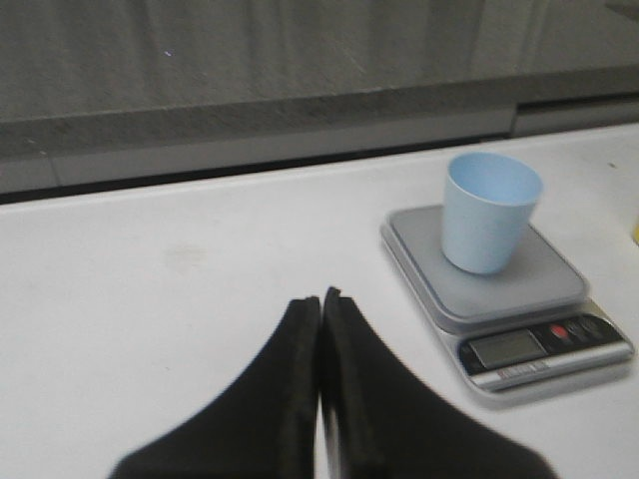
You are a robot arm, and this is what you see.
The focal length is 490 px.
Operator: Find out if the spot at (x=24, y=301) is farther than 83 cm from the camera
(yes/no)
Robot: no
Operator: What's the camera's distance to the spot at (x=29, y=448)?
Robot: 32.8 cm
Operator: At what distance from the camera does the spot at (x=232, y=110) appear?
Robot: 54.1 cm
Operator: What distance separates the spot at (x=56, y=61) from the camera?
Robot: 60.7 cm
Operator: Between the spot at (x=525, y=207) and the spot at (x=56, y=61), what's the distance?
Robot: 56.5 cm
